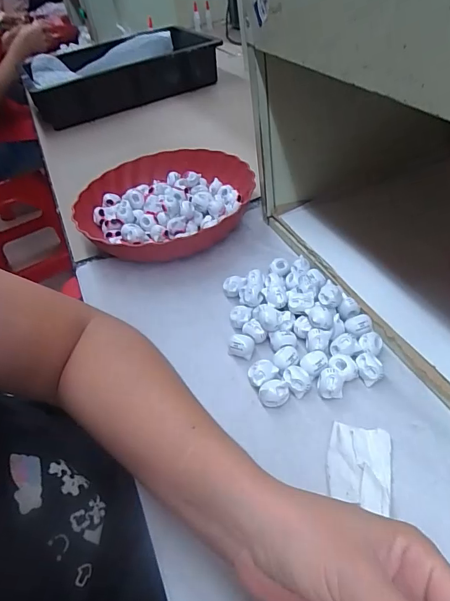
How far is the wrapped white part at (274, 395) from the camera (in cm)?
36.3
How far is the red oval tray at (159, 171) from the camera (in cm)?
57.8
